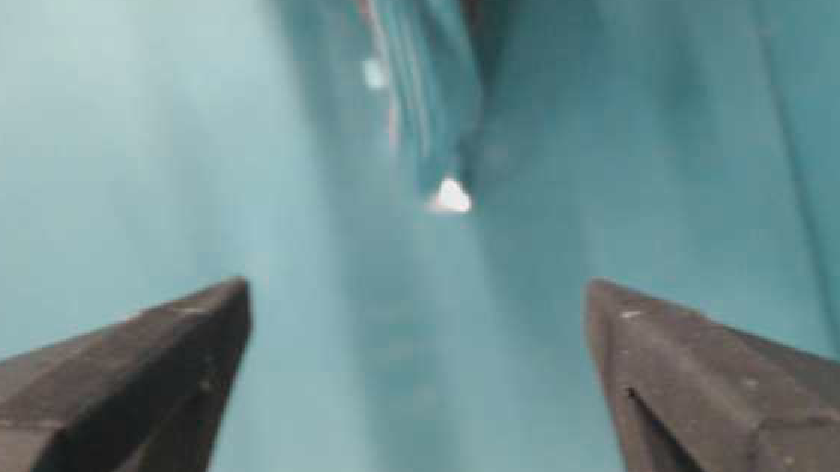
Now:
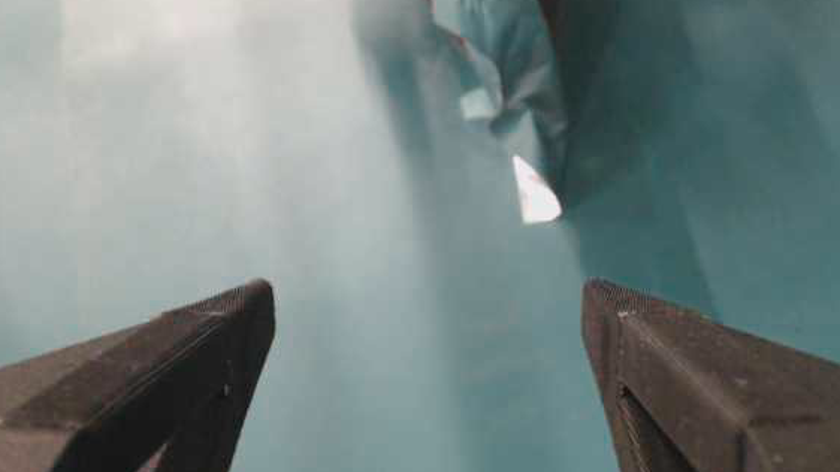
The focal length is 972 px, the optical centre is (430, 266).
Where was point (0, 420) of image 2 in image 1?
on the gripper
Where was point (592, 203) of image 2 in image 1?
[497, 196]
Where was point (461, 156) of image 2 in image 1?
[366, 130]
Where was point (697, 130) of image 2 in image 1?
[602, 121]
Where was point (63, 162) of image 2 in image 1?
out of view
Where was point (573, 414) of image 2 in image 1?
[473, 400]
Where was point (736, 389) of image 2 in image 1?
on the gripper
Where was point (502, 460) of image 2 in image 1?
[407, 442]
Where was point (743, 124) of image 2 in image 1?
[646, 117]
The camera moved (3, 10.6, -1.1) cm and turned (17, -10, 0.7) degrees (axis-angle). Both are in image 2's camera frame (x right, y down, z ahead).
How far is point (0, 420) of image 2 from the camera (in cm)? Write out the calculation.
Same point in image 1: it moves with the camera, so can't triangulate
Depth ≈ 9.1 cm
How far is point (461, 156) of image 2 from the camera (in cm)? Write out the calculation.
Same point in image 1: (366, 130)
Lens distortion: small
Corrected for the turn = (366, 130) rotated by (-17, 10, -0.7) degrees = (538, 421)
Parallax in y = 421 − 156 = 265 px
Pixels from centre = 421 − 266 = 155 px
Depth = (focal length × move down − pixels from centre × move ahead) / parallax = (972 × 10.6 − 155 × (-1.1)) / 265 = (10303.2 − (-170.5)) / 265 = 10473.7 / 265 = 39.5 cm
